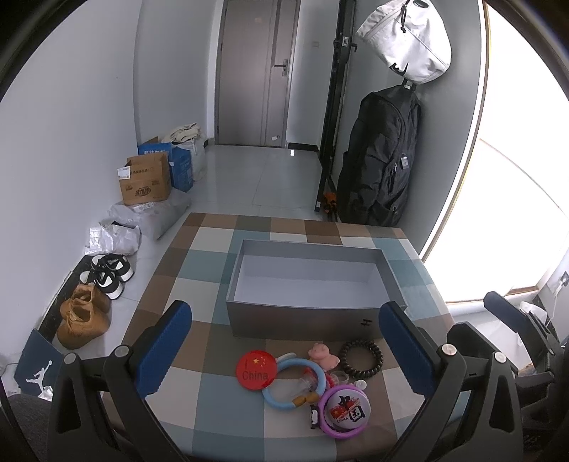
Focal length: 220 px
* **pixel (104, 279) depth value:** 621 mm
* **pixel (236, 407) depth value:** 158 mm
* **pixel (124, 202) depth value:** 928 mm
